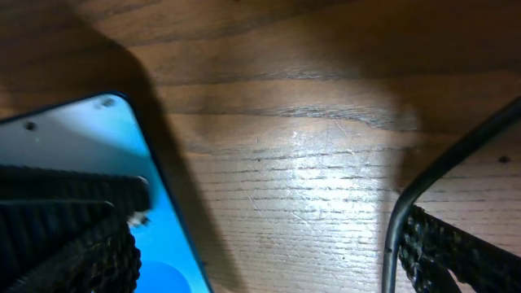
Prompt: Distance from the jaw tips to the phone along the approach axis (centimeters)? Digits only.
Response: 3.0

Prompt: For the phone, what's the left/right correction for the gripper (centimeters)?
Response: left 7.4

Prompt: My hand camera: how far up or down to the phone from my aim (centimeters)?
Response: up 2.9

